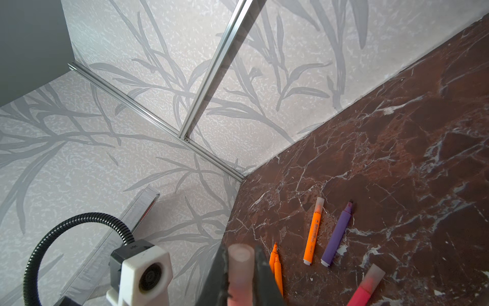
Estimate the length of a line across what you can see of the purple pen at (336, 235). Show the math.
Real size ≈ 11.7 cm
Edge pixels: (324, 265), (351, 202)
Size in pixels = sqrt((351 - 324)^2 + (265 - 202)^2) = 69 px
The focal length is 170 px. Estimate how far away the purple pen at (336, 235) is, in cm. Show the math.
Depth = focal length * real size / size in pixels = 170 * 11.7 / 69 = 28.8 cm
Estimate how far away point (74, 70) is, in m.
0.778
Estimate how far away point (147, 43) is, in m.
0.612
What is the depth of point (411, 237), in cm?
23.4
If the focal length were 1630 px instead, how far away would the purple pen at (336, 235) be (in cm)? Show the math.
Depth = focal length * real size / size in pixels = 1630 * 11.7 / 69 = 276.4 cm
